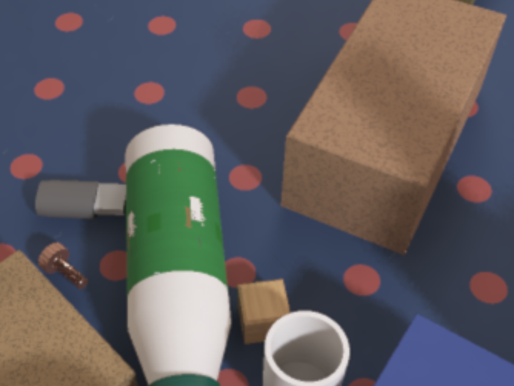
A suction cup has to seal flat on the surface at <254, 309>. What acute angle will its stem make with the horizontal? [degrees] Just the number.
90

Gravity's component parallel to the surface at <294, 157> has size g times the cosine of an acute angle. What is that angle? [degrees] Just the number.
0

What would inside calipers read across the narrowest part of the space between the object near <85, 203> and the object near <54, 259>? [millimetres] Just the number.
19

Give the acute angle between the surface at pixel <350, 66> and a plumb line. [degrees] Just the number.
90

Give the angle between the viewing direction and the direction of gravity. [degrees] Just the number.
38

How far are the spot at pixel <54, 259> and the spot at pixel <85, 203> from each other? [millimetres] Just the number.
33

